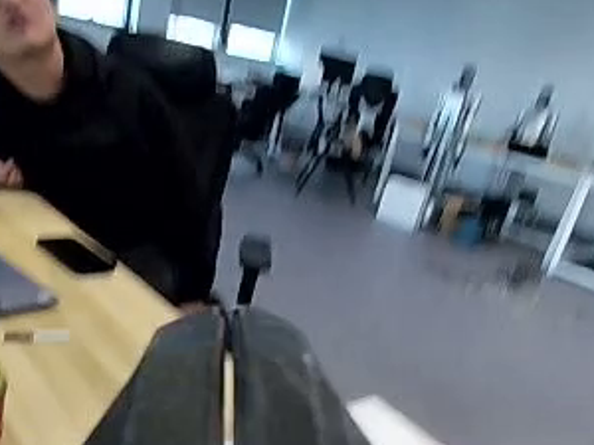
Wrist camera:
> Can you tell how far the surface at (111,305) is from the camera? Reply in plain English.
Relative to the camera, the surface at (111,305) sits at a depth of 78.8 centimetres.
> Give me the range from the camera to the surface at (70,372). Reply in plain English.
The photo places the surface at (70,372) at a depth of 62.4 centimetres.
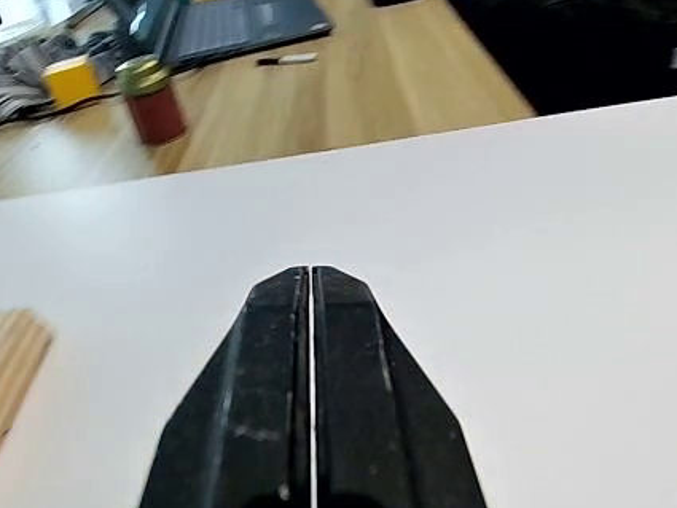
> Can you tell how far the surface at (13,362) is from the camera? Reply in plain English.
Relative to the camera, the surface at (13,362) sits at a depth of 24.2 centimetres.
> Give me the range from the camera to the surface at (51,132). Reply in plain English.
The photo places the surface at (51,132) at a depth of 57.1 centimetres.
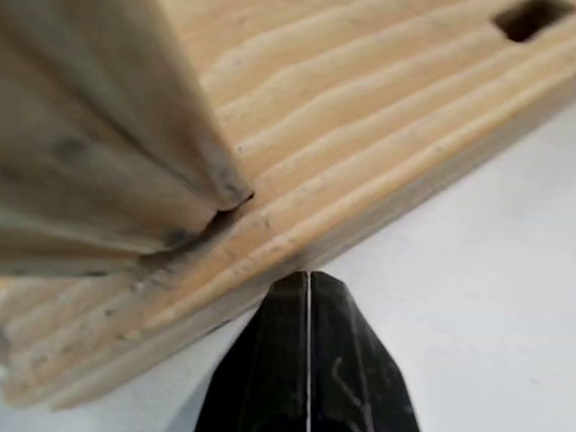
> Can you tell how far the surface at (102,342) is from the camera? Reply in plain English.
Relative to the camera, the surface at (102,342) sits at a depth of 7.1 centimetres.
> Give me the range from the camera to the surface at (439,187). Reply in plain English.
The photo places the surface at (439,187) at a depth of 11.1 centimetres.
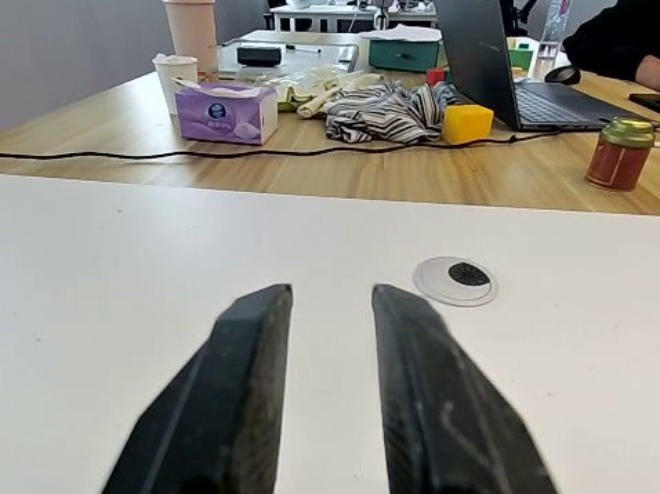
> Can you tell how far the surface at (402,166) is from the camera? Reply in plain English.
Relative to the camera, the surface at (402,166) sits at a depth of 51.1 centimetres.
> Give me the range from the camera to the surface at (652,359). Reply in plain English.
The photo places the surface at (652,359) at a depth of 24.2 centimetres.
